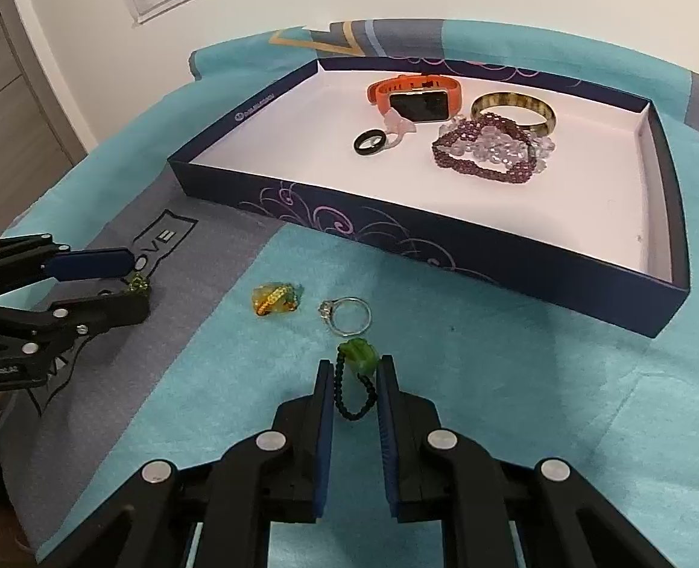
Estimate how far from the lens pixel 409,7 is. Roughly is fine. Roughly 312 millimetres.
Is pixel 375,448 farther from the camera than pixel 626,166? Answer yes or no. No.
Camera-to-pixel 561,430 range? Roughly is fine. Roughly 104 millimetres.
